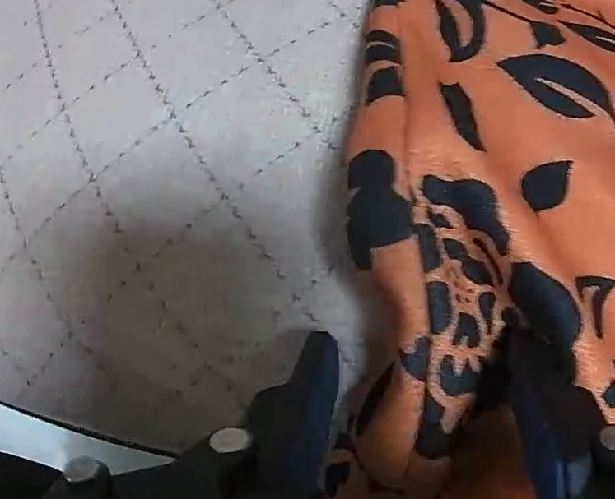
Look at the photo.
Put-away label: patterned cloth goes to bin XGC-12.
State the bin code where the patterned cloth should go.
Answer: Bin XGC-12
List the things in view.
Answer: An orange and black patterned fabric, a pale surface with diamond stitching, and a pair of dark gripper jaws.
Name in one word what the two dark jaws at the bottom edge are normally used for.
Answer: Gripping
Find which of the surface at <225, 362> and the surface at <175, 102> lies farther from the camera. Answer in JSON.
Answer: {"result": "surface at <175, 102>"}
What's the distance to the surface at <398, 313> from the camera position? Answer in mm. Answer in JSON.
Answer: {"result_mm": 102}
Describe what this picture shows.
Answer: A gripper with dark jaws is reaching toward an orange fabric with a black leaf and flower pattern, lying on a pale surface with a stitched diamond pattern.
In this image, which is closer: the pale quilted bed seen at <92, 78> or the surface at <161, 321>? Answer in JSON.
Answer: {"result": "surface at <161, 321>"}
